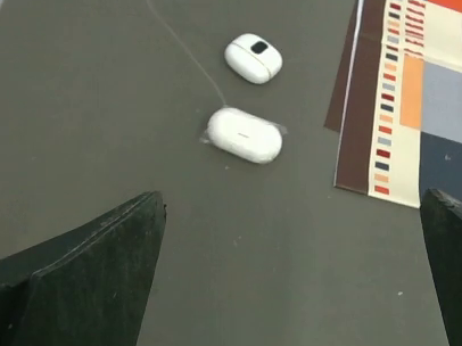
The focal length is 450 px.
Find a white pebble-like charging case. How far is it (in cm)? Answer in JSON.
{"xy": [234, 132], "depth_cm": 38.5}
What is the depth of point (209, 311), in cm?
33.3
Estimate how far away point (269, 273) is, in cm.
35.6
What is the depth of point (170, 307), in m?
0.328
